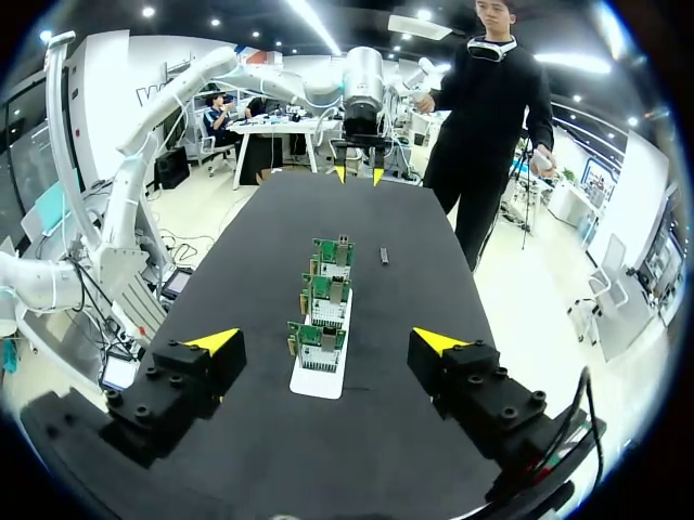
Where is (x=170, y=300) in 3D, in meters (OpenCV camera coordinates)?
(-0.763, 0.224, 0.857)

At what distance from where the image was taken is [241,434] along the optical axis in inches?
9.32

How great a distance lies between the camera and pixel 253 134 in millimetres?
2252

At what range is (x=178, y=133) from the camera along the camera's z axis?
8.546ft

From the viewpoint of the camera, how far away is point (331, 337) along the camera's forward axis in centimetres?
23.3

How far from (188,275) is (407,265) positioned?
100.5 centimetres

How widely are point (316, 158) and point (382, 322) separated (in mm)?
2624

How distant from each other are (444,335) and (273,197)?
653 mm

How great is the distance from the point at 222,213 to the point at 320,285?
7.027 ft

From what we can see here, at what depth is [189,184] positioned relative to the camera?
264.1 centimetres

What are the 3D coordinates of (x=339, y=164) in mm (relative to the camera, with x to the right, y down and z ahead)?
(12, -193, 472)

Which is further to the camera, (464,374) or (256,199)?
(256,199)

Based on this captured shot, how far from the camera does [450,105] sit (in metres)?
0.721

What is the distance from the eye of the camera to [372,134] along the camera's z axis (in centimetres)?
44.8

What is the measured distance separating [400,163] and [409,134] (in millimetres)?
2835

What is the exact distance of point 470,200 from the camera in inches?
33.85

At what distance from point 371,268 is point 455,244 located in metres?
0.283

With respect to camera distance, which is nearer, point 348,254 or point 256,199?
point 348,254

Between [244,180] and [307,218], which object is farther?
[244,180]

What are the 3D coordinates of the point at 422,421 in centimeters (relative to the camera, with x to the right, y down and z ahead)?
(13.6, 26.1, 26.2)

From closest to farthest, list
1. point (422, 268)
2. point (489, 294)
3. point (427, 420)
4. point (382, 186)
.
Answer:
point (427, 420), point (422, 268), point (382, 186), point (489, 294)

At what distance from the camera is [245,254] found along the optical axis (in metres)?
0.533

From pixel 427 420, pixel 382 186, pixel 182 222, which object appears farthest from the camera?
pixel 182 222
